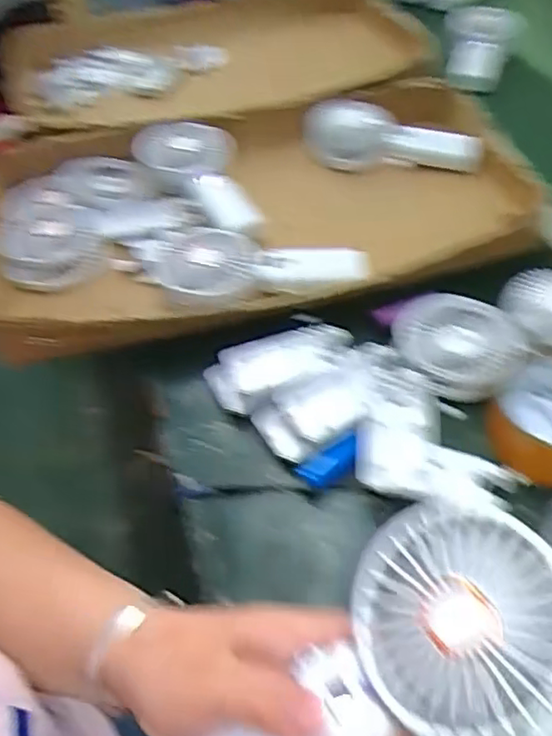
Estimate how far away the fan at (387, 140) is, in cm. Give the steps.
Opposite edges: (302, 131), (483, 149)
Real size ≈ 20.6 cm
Apparent size = √((483 - 302)² + (149 - 131)²) = 182 px
Focal length ≈ 640 px
Depth = focal length · real size / apparent size = 640 · 20.6 / 182 = 72.4 cm
